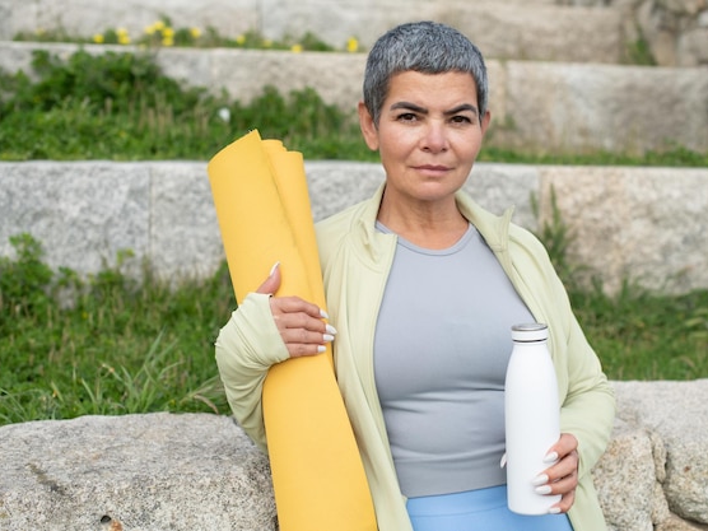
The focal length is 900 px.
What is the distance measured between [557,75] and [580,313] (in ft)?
6.07

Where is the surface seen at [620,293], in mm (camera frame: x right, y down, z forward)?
(1172, 123, 3918)

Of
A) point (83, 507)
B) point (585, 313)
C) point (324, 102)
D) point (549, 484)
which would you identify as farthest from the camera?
point (324, 102)

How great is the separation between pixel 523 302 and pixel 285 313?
21.0 inches

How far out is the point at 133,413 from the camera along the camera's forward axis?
8.59 feet

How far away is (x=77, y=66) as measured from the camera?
4350 millimetres

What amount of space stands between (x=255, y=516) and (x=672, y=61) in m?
4.71

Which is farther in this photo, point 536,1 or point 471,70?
point 536,1

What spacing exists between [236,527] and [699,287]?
2719 millimetres

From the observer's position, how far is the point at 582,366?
197cm

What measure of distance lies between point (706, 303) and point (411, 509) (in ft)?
8.65

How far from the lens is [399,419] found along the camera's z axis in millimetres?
1811

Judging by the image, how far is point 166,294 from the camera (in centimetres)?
349

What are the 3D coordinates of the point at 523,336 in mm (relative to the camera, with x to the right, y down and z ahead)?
(305, 128, 1601)

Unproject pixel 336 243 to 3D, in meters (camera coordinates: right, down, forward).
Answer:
(-0.04, -0.05, 1.94)

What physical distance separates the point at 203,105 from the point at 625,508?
2999mm

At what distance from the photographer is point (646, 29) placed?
5883 mm

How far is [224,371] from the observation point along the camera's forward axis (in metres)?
1.75

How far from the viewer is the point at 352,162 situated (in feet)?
12.9

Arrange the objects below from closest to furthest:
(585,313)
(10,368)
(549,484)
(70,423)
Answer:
(549,484) < (70,423) < (10,368) < (585,313)

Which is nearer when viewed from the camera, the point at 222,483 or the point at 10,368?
the point at 222,483

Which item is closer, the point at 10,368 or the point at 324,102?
the point at 10,368

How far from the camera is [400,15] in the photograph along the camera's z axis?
18.6 ft
